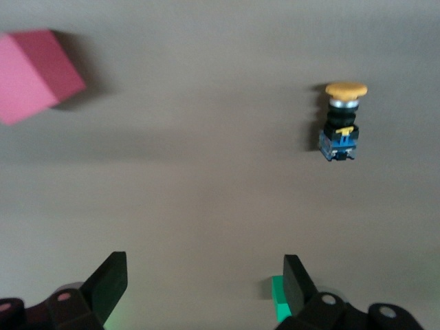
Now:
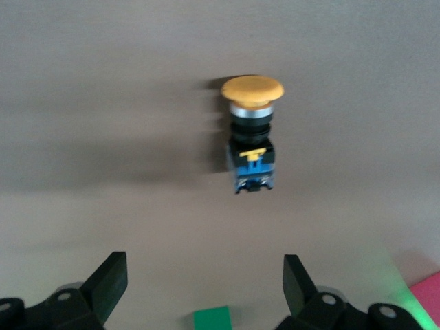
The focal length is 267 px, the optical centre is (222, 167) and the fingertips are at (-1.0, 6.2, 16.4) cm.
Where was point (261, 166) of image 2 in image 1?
[348, 141]
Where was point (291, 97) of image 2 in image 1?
[369, 97]
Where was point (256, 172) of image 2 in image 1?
[345, 145]
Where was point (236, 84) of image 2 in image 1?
[335, 85]
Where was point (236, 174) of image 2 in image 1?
[330, 146]
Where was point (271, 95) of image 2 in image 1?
[360, 91]
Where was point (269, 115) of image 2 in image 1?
[356, 106]
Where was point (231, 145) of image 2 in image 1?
[325, 128]
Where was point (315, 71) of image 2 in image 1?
[388, 79]
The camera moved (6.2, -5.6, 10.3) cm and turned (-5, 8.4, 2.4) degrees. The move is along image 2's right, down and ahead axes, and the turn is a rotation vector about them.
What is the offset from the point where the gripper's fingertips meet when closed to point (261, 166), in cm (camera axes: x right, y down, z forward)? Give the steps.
Match in image 1: (348, 141)
Lens distortion: small
With the camera's turn undone = (348, 141) rotated by (5, -8.4, -2.4) degrees = (303, 115)
Parallax in y = 115 - 166 = -51 px
Pixels from centre = 115 - 167 = -52 px
Depth = (focal length * move down - pixels from centre * move ahead) / parallax = (267 * (-5.6) - (-52) * 10.3) / (-51) = (-1495.2 - (-535.6)) / (-51) = -959.6 / (-51) = 18.8 cm
Right of the camera = (x - centre x) * depth / focal length = (261 - 222) * 18.8 / 267 = 2.7 cm
Down from the camera = (y - centre y) * depth / focal length = (166 - 167) * 18.8 / 267 = -0.1 cm
Offset = (right, down, depth) - fingertips = (2.7, -0.1, 18.8) - (-1.0, 6.2, 16.4) = (3.7, -6.3, 2.4) cm
If I closed now, would that point be between the fingertips? no
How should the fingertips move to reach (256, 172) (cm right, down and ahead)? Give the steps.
Match in image 1: (345, 145)
Lens distortion: small
With the camera's turn undone = (345, 145) rotated by (5, -8.4, -2.4) degrees = (300, 119)
Parallax in y = 119 - 172 = -53 px
Pixels from centre = 119 - 167 = -48 px
Depth = (focal length * move down - pixels from centre * move ahead) / parallax = (267 * (-5.6) - (-48) * 10.3) / (-53) = (-1495.2 - (-494.4)) / (-53) = -1000.8 / (-53) = 18.9 cm
Right of the camera = (x - centre x) * depth / focal length = (256 - 222) * 18.9 / 267 = 2.4 cm
Down from the camera = (y - centre y) * depth / focal length = (172 - 167) * 18.9 / 267 = 0.4 cm
Offset = (right, down, depth) - fingertips = (2.4, 0.4, 18.9) - (-1.0, 6.2, 16.4) = (3.4, -5.8, 2.5) cm
If I closed now, would that point be between the fingertips? no
